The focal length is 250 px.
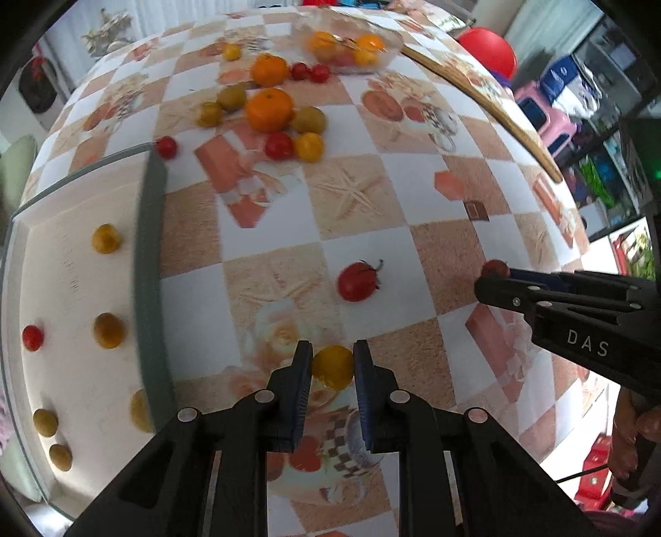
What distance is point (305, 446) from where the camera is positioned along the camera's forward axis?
130mm

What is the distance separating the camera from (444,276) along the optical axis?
0.554 feet

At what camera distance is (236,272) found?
148 millimetres

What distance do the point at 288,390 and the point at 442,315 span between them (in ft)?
0.397

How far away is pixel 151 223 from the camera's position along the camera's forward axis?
0.130m

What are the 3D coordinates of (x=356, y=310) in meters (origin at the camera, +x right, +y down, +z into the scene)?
(0.014, 0.017, 0.154)

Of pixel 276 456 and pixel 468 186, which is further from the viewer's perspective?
pixel 468 186

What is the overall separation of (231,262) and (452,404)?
0.175m

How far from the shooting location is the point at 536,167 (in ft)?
0.753

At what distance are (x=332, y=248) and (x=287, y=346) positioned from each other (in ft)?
0.218

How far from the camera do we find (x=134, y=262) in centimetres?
10.7

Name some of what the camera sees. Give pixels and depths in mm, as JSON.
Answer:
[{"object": "small yellow tomato", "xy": [333, 369], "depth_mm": 109}]

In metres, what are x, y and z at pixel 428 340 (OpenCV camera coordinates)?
(0.063, 0.038, 0.157)

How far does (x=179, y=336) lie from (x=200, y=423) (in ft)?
0.287

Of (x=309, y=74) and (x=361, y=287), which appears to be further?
(x=309, y=74)

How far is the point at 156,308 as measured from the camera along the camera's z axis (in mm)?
128

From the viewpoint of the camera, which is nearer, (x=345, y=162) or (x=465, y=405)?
(x=465, y=405)

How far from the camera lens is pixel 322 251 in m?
0.159
